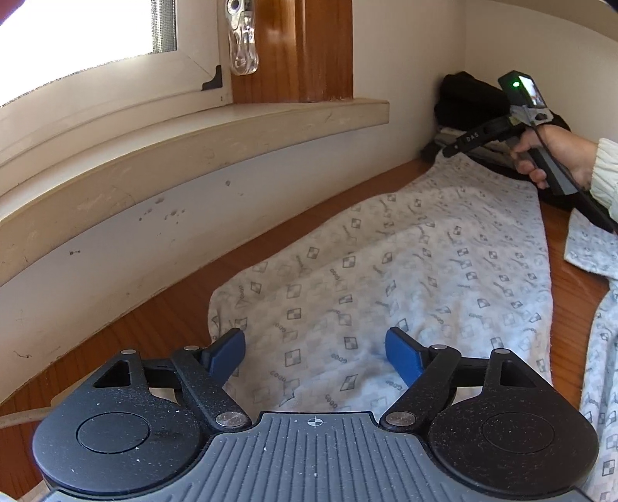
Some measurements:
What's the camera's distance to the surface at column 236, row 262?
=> 23.0 cm
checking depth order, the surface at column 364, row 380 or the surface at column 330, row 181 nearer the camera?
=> the surface at column 364, row 380
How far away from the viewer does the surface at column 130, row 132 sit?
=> 19.9 cm
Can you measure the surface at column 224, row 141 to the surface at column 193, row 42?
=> 17.6 cm
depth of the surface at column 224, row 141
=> 15.8 cm
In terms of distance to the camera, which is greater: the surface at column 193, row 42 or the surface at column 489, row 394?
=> the surface at column 193, row 42
